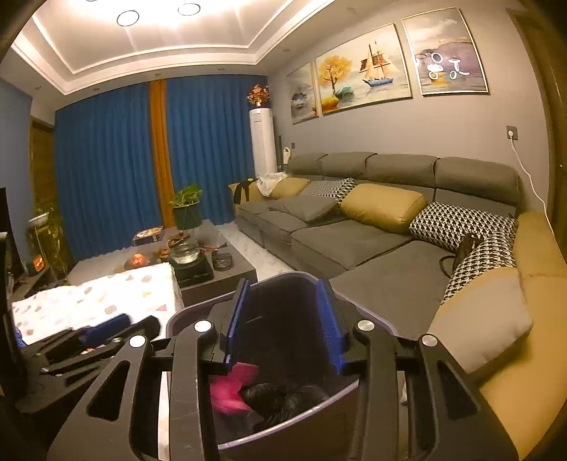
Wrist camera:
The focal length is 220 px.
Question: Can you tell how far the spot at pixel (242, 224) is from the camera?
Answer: 260.7 centimeters

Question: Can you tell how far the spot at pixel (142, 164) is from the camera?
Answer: 255.1 centimeters

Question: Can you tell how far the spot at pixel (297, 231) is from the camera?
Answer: 156.0 centimeters

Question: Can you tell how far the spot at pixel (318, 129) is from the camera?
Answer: 248.4 centimeters

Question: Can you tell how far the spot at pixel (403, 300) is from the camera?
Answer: 67.3 centimeters

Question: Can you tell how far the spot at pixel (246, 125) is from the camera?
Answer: 318.2 centimeters

